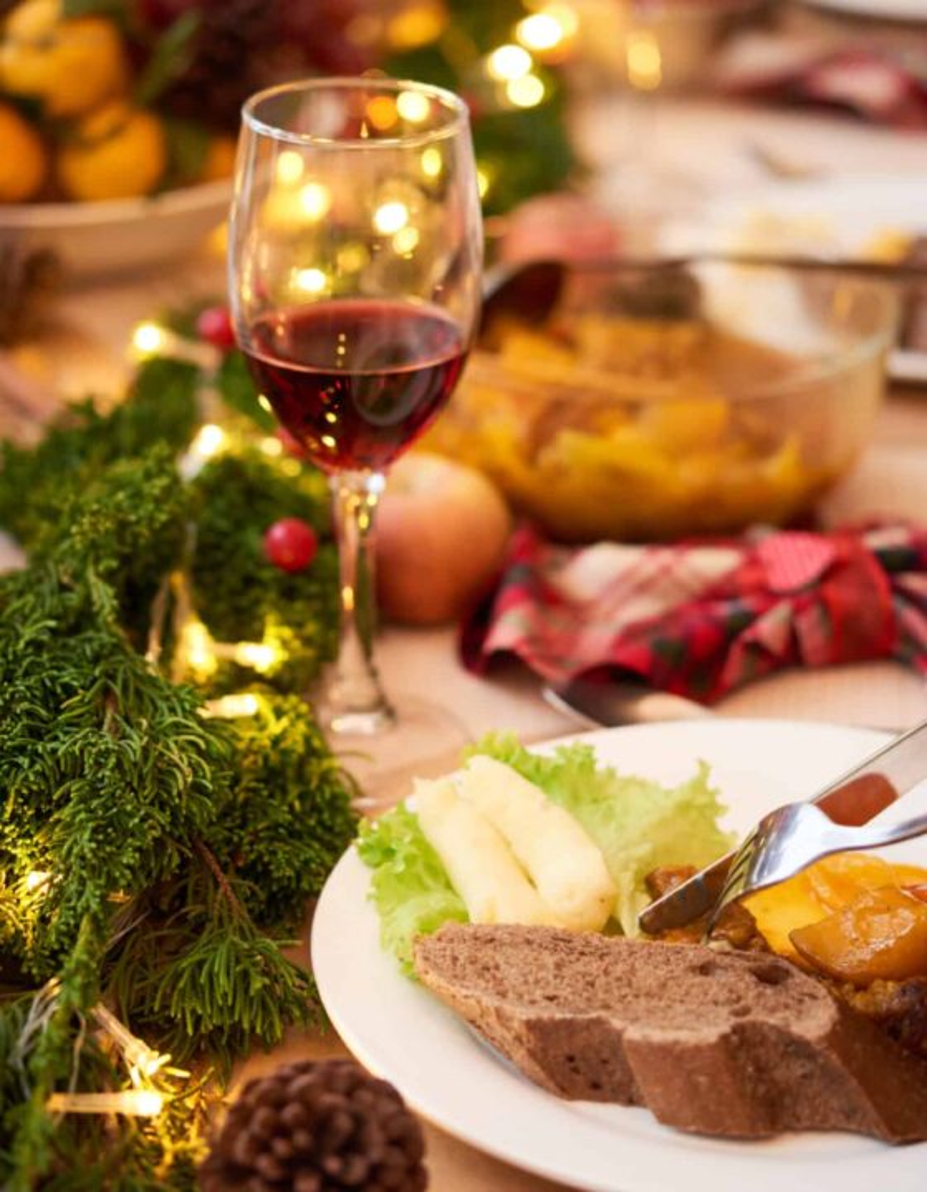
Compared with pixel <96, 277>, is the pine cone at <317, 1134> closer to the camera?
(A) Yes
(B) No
(A)

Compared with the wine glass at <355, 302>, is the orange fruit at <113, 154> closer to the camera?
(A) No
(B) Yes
(A)

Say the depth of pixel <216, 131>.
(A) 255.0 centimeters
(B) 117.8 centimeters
(B)

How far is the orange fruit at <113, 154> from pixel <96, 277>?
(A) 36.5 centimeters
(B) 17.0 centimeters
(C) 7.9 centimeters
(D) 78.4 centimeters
(C)

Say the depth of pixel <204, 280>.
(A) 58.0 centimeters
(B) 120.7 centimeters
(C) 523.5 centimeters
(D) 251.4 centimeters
(B)

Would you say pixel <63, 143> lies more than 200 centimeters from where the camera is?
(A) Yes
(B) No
(B)

